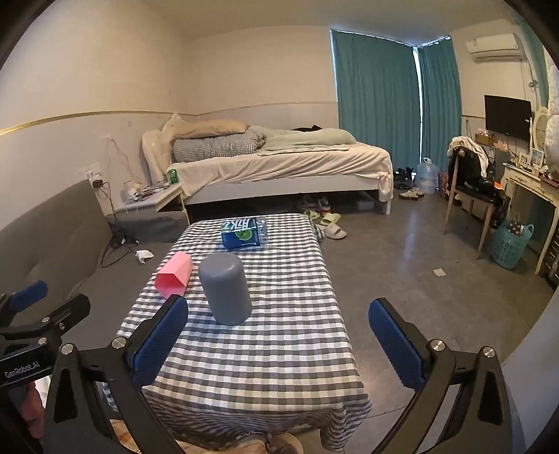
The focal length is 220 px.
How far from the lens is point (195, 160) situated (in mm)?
1855

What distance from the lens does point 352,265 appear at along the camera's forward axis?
50.28 inches

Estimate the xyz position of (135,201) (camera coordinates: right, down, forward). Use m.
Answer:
(-1.006, -0.186, 1.272)

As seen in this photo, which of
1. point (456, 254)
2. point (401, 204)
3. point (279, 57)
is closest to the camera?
point (456, 254)

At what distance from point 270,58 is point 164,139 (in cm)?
205.8

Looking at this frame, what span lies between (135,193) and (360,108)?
3224mm

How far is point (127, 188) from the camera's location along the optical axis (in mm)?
1284

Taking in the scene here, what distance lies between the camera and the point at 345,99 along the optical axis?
9.265 ft

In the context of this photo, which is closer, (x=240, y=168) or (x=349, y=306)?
(x=349, y=306)

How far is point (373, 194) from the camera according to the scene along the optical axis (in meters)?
2.110

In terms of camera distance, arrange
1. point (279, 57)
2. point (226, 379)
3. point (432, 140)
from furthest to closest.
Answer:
point (432, 140), point (279, 57), point (226, 379)

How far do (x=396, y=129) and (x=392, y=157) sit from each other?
19.92 inches

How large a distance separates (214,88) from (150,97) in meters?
1.367

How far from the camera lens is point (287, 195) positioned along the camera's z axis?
2189 mm

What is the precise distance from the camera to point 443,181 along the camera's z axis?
2225mm

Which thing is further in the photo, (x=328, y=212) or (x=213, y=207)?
(x=213, y=207)

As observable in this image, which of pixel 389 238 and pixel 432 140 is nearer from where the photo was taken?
pixel 389 238

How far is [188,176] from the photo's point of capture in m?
1.729

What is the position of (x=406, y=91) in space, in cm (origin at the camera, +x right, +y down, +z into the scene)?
(214.7, -231.6, 268.5)

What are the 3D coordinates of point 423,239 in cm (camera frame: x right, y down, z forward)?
(114.5, 9.1, 145.6)

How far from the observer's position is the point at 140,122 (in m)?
1.507

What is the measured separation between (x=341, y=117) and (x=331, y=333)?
10.986 ft

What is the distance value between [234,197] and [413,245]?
148.5 centimetres
